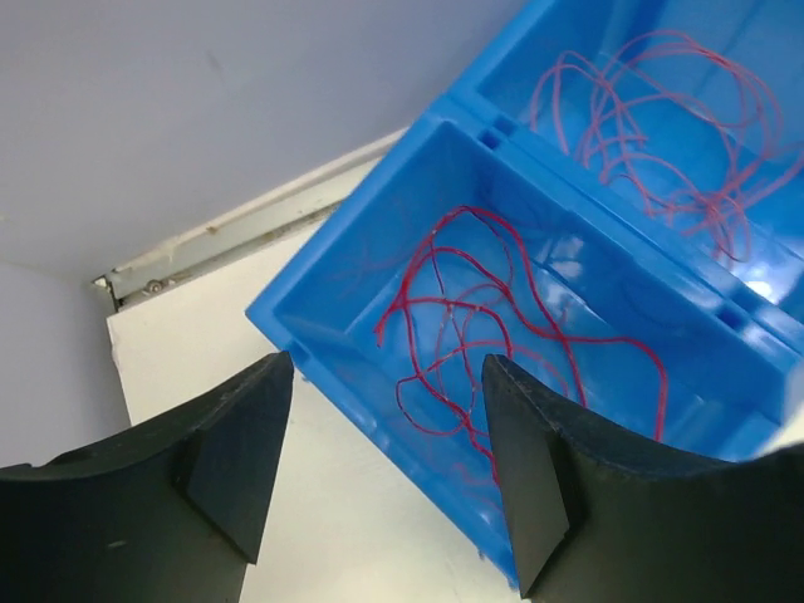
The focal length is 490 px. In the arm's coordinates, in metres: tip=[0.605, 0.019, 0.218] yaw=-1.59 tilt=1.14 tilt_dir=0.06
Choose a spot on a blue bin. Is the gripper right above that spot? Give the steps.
Blue bin: at (383, 426)
Going straight down, the gripper lands at: (450, 399)
Offset right in the picture ~ -0.022 m
Offset up in the picture ~ -0.018 m
Picture right, in the arm's axes = (cos(yaw), sin(yaw)) = (cos(-1.59), sin(-1.59)) = (-0.019, -1.000)
Picture up, in the arm's axes = (-sin(yaw), cos(yaw)) = (1.000, -0.019)
Move = offset right * picture right + offset up * picture up = -0.022 * (-0.019, -1.000) + (-0.018) * (1.000, -0.019) = (-0.018, 0.022) m
New position = tip + move = (0.605, 0.019) + (-0.018, 0.022) = (0.587, 0.041) m
Length of the move = sqrt((-0.018)**2 + 0.022**2) = 0.028 m
Lined up (within 0.02 m)? 0.028 >= 0.02, so no
